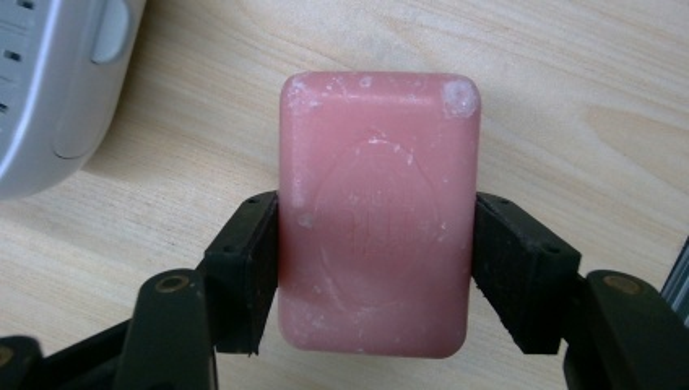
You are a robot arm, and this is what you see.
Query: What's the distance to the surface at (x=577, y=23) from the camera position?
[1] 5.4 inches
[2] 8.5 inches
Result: [1]
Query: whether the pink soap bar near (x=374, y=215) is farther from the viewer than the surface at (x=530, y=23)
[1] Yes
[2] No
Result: [2]
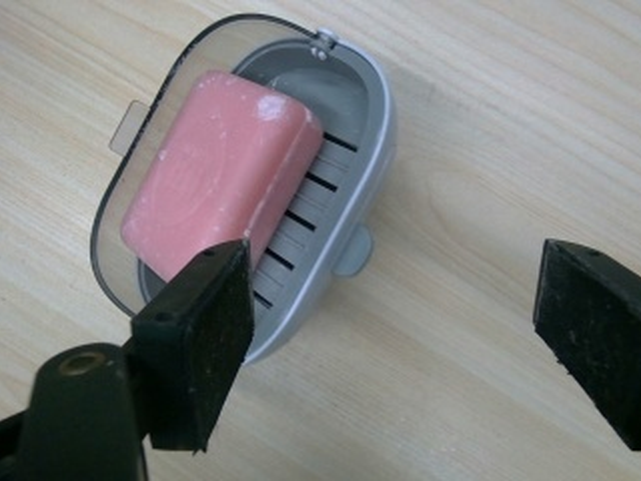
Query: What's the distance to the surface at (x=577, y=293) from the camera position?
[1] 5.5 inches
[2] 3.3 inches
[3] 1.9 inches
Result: [2]
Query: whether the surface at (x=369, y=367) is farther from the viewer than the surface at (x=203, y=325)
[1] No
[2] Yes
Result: [2]
